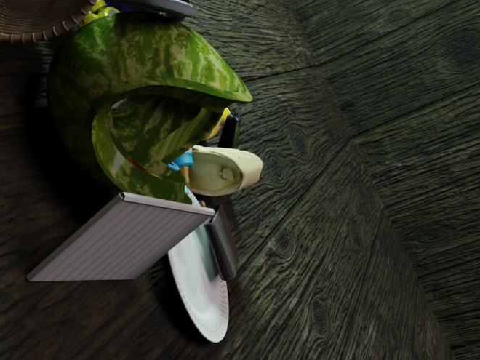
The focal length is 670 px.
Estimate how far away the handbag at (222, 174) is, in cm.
114.7
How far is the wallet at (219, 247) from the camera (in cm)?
109.2
